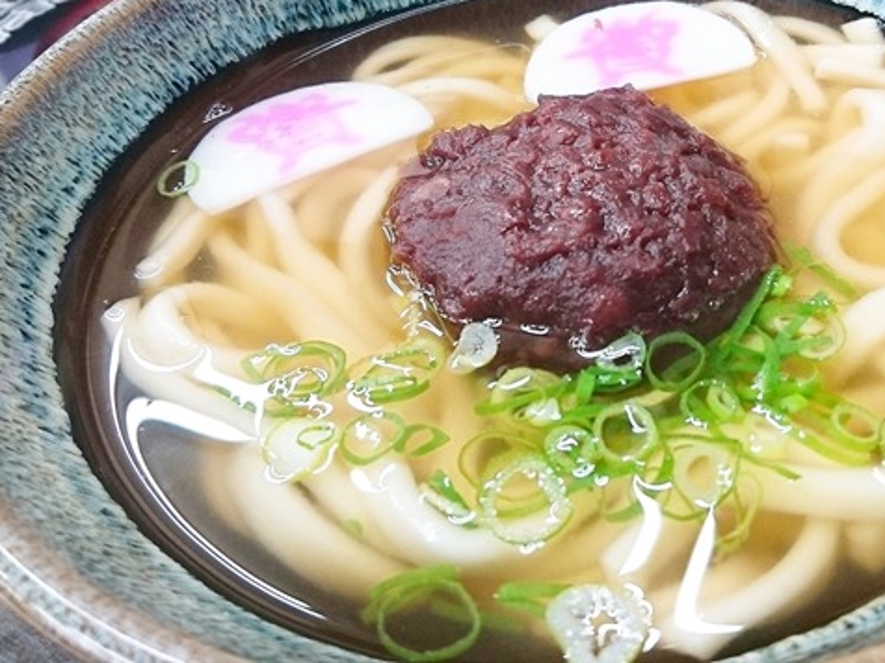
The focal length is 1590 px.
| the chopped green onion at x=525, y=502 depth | 24.4 cm. |
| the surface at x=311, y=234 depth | 30.3 cm. |
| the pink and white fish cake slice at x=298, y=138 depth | 31.6 cm. |
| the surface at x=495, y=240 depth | 26.4 cm. |
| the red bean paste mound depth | 25.9 cm. |
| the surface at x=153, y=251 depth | 29.6 cm. |
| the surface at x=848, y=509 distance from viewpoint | 24.3 cm. |
